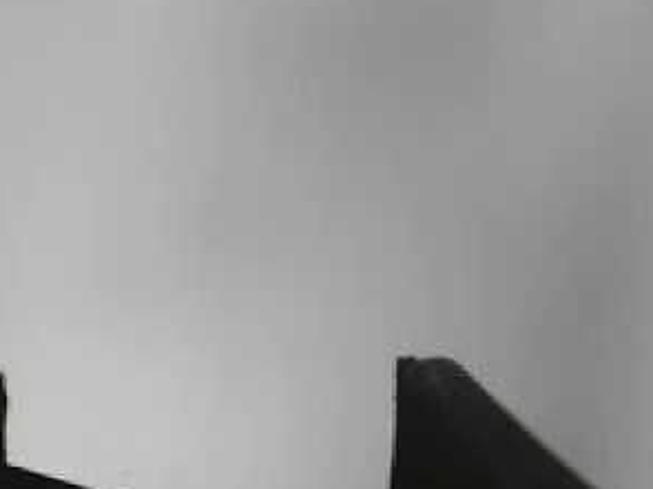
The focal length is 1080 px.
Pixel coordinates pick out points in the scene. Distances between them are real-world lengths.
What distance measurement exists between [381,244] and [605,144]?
0.072 metres

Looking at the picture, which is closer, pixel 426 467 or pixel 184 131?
pixel 426 467

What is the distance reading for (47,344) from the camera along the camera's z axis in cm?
32.4

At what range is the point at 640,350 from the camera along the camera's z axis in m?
0.337

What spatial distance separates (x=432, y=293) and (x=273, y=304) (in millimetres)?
48

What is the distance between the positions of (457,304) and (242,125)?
0.275 feet

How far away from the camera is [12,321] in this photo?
323mm

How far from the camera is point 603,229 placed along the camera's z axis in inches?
13.14

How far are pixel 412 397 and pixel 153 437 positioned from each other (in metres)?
0.230

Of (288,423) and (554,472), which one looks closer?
(554,472)

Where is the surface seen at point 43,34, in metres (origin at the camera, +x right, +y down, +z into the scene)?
(-0.085, -0.063, 0.318)

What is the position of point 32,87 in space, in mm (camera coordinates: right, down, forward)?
(-88, -47, 319)

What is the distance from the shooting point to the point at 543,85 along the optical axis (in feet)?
1.083

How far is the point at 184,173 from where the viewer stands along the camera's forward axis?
1.064 ft

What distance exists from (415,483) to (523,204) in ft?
0.752

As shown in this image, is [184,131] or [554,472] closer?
[554,472]

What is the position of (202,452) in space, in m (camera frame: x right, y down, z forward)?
(-0.038, 0.063, 0.329)

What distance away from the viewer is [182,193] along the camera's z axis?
0.325 m

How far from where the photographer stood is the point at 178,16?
0.321 meters

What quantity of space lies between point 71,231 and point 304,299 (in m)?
0.073

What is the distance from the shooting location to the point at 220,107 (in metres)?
0.324
